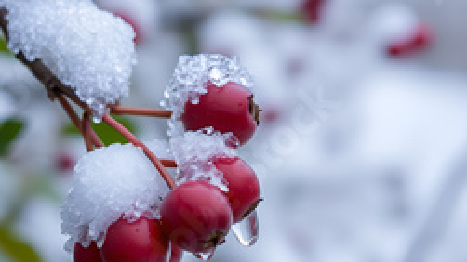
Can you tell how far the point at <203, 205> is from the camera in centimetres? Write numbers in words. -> twelve centimetres
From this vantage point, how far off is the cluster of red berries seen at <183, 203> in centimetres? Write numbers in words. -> twelve centimetres
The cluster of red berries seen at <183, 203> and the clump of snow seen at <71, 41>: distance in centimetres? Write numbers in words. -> three centimetres
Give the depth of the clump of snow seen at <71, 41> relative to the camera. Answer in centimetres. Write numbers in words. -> fourteen centimetres
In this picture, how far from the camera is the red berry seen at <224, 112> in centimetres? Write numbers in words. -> thirteen centimetres
